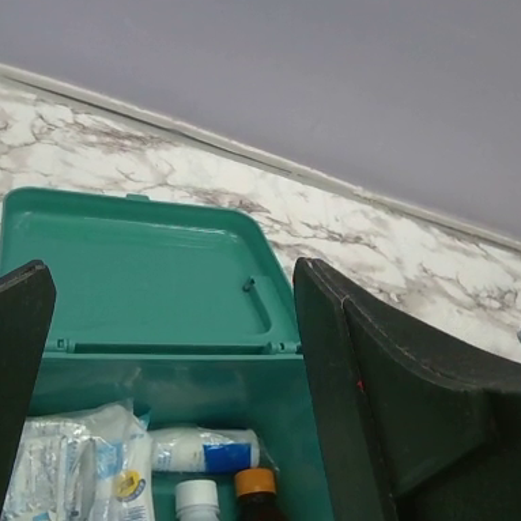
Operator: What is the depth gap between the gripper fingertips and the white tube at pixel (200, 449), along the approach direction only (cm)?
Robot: 2.8 cm ahead.
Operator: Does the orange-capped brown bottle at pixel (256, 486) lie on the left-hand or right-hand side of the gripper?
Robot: Right, no doubt.
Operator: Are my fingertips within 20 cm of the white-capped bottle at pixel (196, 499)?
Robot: No.
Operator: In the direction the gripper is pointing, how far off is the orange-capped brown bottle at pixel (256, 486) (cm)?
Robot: About 0.5 cm.
